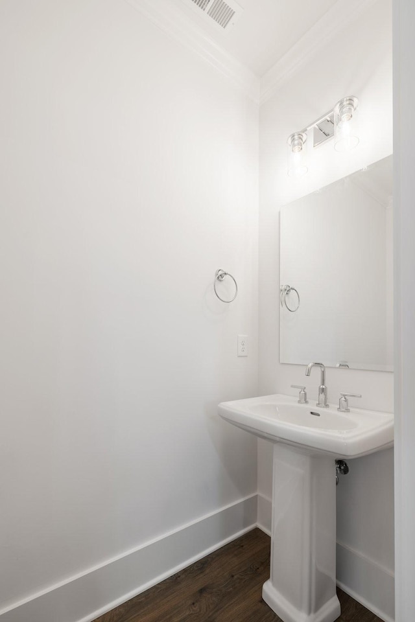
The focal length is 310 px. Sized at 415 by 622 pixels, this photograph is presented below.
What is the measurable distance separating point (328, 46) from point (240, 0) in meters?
0.49

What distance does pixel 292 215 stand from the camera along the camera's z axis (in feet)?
5.62

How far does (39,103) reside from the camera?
1.17 m

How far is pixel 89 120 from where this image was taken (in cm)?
129

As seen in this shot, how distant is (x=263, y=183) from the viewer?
1928 millimetres

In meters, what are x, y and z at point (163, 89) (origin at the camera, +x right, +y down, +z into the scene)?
(-0.22, -1.10, 1.53)

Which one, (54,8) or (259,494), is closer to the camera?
(54,8)

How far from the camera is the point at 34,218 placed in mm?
1145

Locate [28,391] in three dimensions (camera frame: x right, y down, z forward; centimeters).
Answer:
(-64, 29, 111)

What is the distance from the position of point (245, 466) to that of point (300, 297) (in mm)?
1015

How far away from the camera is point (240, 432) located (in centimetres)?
176

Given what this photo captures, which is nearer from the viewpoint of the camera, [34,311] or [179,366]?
[34,311]

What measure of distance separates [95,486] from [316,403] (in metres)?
1.04

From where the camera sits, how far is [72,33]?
125 centimetres

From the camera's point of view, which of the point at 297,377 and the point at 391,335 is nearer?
the point at 391,335

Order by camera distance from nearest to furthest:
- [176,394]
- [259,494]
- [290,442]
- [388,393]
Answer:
[290,442]
[388,393]
[176,394]
[259,494]

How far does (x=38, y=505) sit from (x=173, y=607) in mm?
685

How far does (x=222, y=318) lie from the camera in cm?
171

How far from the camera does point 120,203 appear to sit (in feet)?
4.47

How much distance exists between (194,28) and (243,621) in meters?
2.70

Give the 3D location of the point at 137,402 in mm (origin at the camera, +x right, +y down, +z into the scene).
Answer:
(-311, 402, 1366)

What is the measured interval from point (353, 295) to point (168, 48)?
1.53 metres

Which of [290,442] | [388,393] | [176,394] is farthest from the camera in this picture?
[176,394]
